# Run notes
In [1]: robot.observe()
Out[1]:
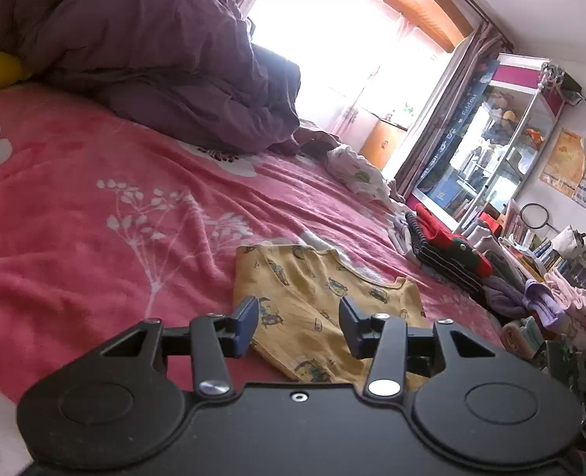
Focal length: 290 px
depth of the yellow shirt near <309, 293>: 317 mm.
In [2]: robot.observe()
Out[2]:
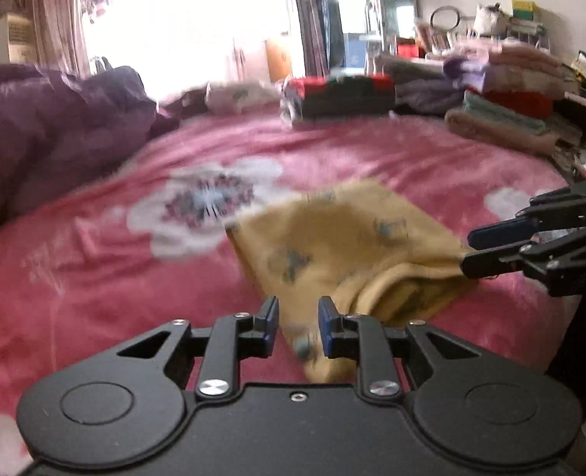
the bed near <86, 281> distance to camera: 240 mm.
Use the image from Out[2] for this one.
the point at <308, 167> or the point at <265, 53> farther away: The point at <265, 53>.
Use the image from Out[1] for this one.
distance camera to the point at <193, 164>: 430 mm.
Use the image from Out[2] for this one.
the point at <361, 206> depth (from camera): 246 mm.
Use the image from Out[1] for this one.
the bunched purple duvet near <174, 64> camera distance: 467 mm.
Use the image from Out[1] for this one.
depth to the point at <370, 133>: 3512 mm.
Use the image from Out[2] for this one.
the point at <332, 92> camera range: 502 mm.
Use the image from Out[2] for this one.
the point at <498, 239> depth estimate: 191 mm.
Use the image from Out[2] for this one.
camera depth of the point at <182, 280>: 233 mm.
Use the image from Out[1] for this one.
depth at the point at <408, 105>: 2989 mm.
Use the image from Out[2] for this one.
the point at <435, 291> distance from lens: 187 mm.
